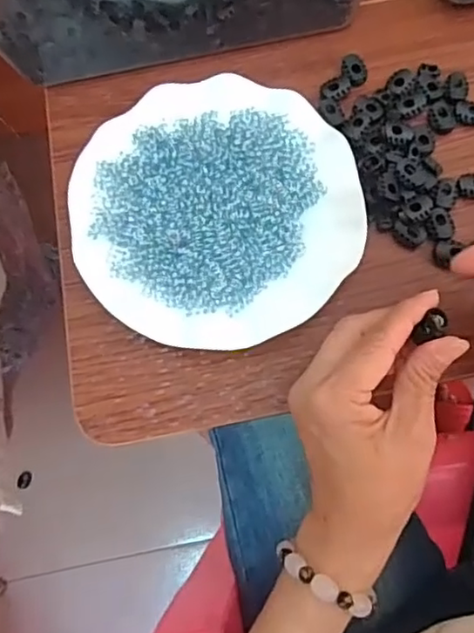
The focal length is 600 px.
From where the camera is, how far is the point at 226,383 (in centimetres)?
38.7

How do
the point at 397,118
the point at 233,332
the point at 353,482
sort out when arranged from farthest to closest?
the point at 397,118 > the point at 233,332 > the point at 353,482

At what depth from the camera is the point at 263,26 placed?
404mm

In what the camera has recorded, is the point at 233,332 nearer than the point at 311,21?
Yes

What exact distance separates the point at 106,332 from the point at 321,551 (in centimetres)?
18.9

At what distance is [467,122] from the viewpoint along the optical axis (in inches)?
15.83

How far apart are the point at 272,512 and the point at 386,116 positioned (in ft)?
0.987

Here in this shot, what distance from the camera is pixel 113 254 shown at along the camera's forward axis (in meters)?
0.379

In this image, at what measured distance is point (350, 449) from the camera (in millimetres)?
299

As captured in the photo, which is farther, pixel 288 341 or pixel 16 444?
pixel 16 444

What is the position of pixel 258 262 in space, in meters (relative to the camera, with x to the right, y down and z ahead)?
(0.014, -0.034, 0.377)

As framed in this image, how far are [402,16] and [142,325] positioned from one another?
0.304 metres

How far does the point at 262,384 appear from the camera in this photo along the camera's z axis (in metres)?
0.386

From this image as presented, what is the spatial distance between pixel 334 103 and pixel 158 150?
0.422 ft

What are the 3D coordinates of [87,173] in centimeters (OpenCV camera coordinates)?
(-9.8, -9.4, 39.0)

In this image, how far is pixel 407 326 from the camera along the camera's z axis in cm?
30.9

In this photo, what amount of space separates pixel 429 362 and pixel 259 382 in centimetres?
11.5

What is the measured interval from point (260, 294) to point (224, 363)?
5.0 centimetres

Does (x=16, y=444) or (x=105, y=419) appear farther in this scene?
(x=16, y=444)

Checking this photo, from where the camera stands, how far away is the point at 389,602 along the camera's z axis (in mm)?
457

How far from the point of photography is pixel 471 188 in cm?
38.7

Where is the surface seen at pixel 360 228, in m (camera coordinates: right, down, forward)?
(0.078, -0.056, 0.372)

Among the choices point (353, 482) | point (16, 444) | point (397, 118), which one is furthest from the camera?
point (16, 444)
